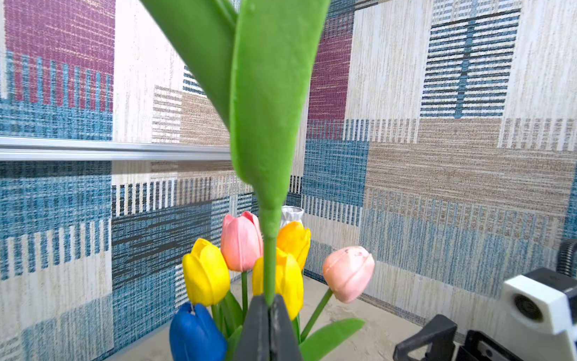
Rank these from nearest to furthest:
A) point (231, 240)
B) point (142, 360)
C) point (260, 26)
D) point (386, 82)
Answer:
point (260, 26) < point (231, 240) < point (142, 360) < point (386, 82)

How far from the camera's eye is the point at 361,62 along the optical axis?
0.727 metres

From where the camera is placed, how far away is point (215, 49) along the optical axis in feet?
0.189

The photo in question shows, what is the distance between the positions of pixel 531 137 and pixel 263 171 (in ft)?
2.385

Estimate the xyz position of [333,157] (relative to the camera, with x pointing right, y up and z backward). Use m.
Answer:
(0.142, 0.074, -0.802)

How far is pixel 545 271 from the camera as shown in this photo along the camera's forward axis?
23.9 centimetres

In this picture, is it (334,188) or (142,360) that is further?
(334,188)

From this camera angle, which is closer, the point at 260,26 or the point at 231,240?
the point at 260,26

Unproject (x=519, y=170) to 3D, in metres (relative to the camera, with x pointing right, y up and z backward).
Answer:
(0.507, 0.023, -0.577)

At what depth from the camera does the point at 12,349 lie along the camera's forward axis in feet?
1.107

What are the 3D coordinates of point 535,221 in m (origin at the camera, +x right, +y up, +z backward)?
(0.532, -0.081, -0.573)

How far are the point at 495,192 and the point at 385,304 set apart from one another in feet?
1.320

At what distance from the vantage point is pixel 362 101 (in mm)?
734

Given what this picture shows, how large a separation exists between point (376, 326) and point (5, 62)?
849 mm

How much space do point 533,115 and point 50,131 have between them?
3.036ft

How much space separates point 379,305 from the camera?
0.766 meters

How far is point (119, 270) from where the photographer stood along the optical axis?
46.2cm

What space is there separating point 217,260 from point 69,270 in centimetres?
40.9

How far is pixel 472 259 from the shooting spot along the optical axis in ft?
2.091

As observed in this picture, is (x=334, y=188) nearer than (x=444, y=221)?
No

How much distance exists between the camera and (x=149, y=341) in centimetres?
48.4

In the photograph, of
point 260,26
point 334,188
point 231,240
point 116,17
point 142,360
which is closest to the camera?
point 260,26

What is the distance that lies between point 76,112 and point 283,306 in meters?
0.470
